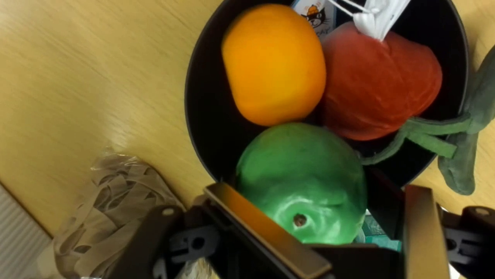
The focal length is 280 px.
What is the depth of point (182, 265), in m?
0.111
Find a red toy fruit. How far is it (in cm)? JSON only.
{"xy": [381, 81], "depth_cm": 16.1}
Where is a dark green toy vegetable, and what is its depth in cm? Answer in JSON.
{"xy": [460, 162], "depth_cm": 19.1}
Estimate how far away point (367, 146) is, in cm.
20.3
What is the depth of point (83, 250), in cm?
18.5
